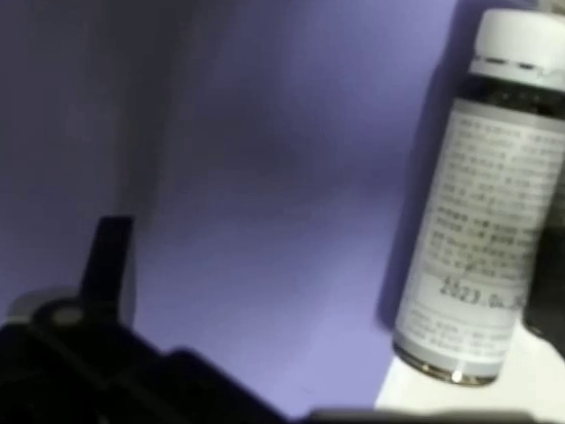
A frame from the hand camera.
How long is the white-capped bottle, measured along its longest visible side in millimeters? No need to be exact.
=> 81
